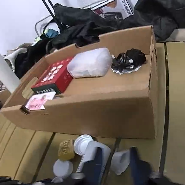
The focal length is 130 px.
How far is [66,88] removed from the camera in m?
0.30

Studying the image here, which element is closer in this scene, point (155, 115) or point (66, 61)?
point (155, 115)

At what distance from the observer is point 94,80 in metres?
0.27

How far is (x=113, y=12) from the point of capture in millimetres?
676

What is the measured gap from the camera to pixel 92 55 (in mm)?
271

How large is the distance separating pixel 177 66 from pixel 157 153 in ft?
0.57

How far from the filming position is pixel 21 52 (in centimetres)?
71.0

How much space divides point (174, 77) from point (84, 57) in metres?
0.18

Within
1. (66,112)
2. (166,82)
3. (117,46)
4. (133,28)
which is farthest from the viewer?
(117,46)

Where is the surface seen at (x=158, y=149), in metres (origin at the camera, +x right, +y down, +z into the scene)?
(0.073, 0.062, 0.123)

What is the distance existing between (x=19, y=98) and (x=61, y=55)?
0.523ft

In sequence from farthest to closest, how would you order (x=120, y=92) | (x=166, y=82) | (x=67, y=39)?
1. (x=67, y=39)
2. (x=166, y=82)
3. (x=120, y=92)

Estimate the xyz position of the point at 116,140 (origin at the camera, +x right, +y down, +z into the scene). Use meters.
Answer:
(0.029, 0.060, 0.156)

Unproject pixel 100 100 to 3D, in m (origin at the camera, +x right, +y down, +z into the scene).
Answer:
(0.006, 0.006, 0.112)

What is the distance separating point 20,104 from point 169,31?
1.381 feet

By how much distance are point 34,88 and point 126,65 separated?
0.23 meters

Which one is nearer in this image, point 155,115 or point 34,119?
point 155,115

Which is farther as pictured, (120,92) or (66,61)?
(66,61)

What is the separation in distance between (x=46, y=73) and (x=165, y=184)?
0.36 meters

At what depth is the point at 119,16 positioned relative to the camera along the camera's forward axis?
2.224 feet

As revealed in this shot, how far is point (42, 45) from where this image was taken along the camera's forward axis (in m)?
0.70

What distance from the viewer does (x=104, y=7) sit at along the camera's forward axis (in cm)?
67.1

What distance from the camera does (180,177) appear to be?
0.290 feet
